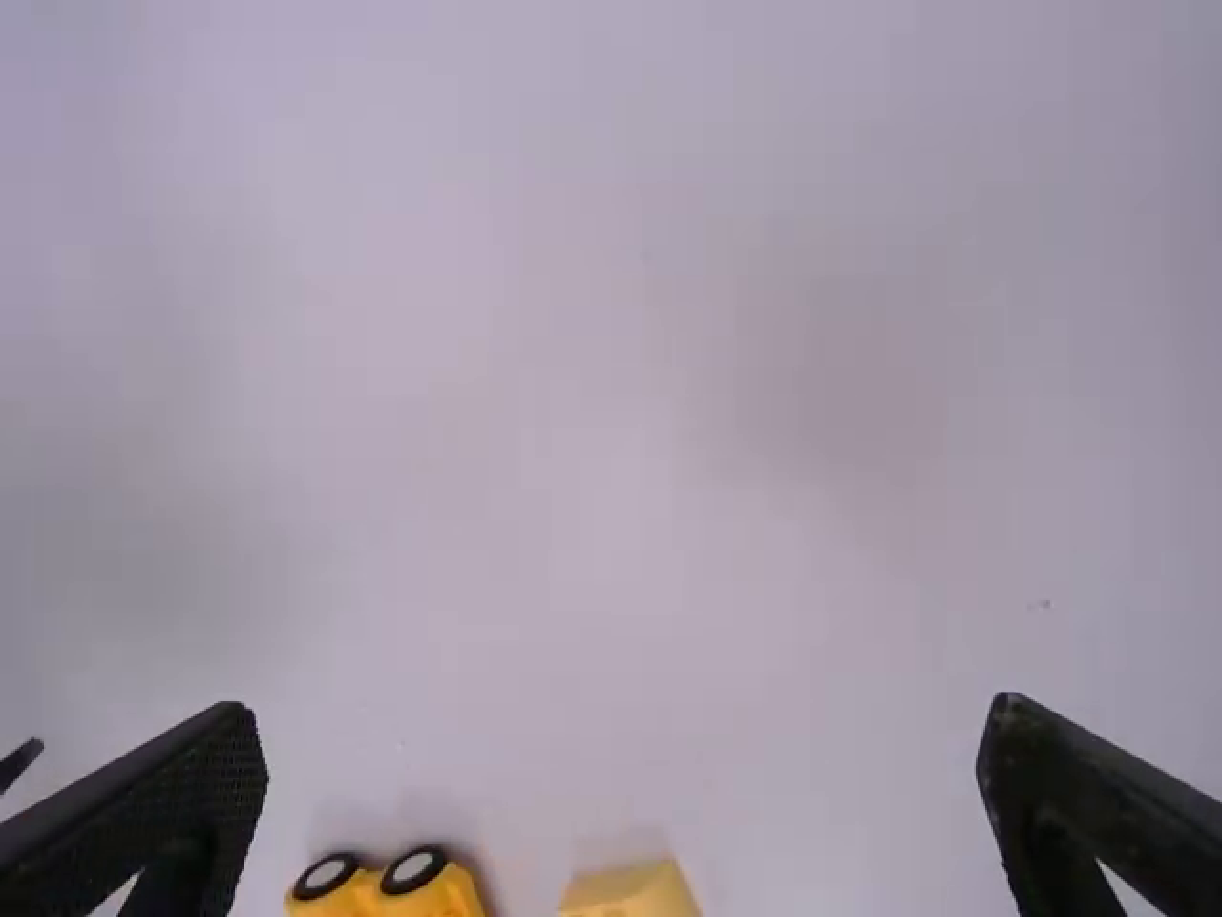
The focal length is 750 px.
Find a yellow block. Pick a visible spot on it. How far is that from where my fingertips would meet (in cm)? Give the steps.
Where the fingertips would meet: at (618, 742), depth: about 9.5 cm
Yellow block: at (631, 891), depth: about 28.4 cm
Ahead = object depth - fingertip depth = 28.4 - 9.5 = 18.9 cm
Right of the fingertips: about 0.6 cm
Down from the fingertips: about 12.7 cm
Total distance = sqrt(ahead^2 + right^2 + down^2) = sqrt(18.9^2 + 0.6^2 + 12.7^2) = 22.8 cm
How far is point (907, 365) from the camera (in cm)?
23.3
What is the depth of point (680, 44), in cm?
23.5
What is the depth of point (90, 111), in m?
0.307
